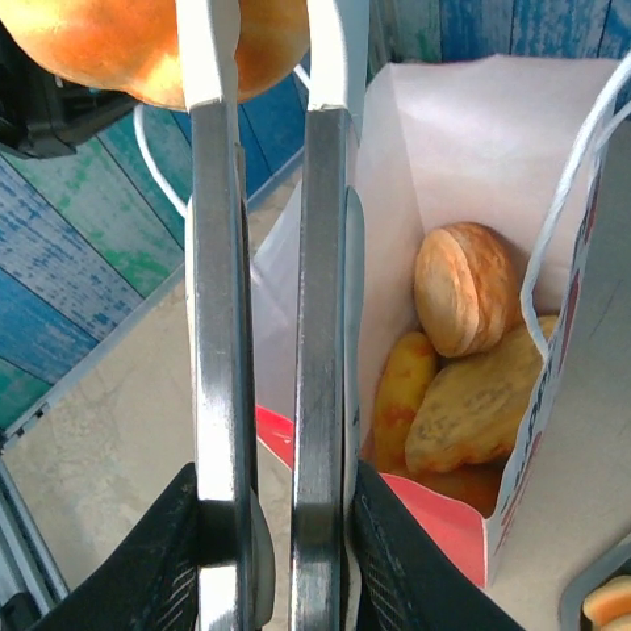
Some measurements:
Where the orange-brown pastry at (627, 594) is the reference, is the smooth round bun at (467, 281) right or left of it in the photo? left
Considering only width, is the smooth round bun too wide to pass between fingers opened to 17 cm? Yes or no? no
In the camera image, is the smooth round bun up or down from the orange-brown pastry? up
